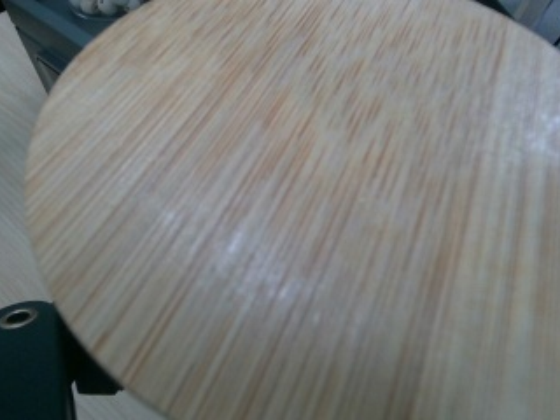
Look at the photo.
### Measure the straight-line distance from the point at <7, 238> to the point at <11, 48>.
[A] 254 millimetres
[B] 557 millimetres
A

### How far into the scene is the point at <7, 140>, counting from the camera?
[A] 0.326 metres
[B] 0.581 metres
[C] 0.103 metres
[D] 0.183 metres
A

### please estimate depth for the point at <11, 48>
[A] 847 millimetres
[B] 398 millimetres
B

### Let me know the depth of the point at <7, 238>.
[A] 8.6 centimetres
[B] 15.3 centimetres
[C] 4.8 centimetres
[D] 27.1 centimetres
D

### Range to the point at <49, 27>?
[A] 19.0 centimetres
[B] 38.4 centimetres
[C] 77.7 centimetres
A

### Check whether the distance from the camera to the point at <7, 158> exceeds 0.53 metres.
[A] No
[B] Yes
A

